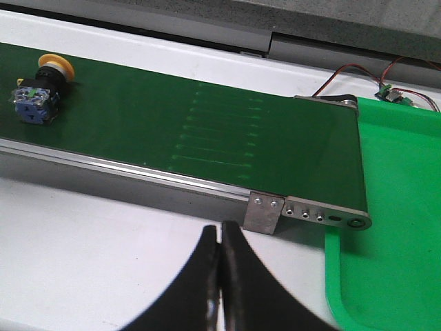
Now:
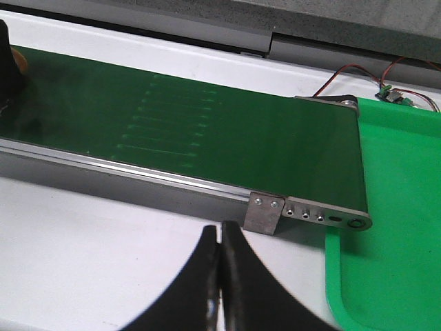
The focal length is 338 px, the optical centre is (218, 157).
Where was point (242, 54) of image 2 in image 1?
[241, 53]
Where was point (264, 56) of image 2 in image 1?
[263, 56]
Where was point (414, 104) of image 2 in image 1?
[414, 104]
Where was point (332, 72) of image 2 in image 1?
[332, 72]
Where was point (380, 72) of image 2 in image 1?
[379, 72]
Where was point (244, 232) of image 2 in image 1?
[244, 231]
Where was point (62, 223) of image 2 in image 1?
[62, 222]
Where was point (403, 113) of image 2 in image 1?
[403, 112]
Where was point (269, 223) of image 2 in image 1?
[268, 223]
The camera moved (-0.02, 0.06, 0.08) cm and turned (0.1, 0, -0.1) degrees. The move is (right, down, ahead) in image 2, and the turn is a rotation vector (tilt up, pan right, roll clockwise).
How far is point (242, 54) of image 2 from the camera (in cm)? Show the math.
Match in image 1: (241, 53)
Lens distortion: small
Without the rotation = (241, 53) rotated by (-0.1, 0, 0.1) degrees = (241, 54)
Parallax in x = 241 - 242 = -1 px, too small to triangulate
Depth ≈ 58.6 cm
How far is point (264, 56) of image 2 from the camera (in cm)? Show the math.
Match in image 1: (263, 56)
Lens distortion: small
Without the rotation = (263, 56) rotated by (-0.1, 0, 0.1) degrees = (263, 57)
Parallax in x = 263 - 264 = -1 px, too small to triangulate
Depth ≈ 58.7 cm
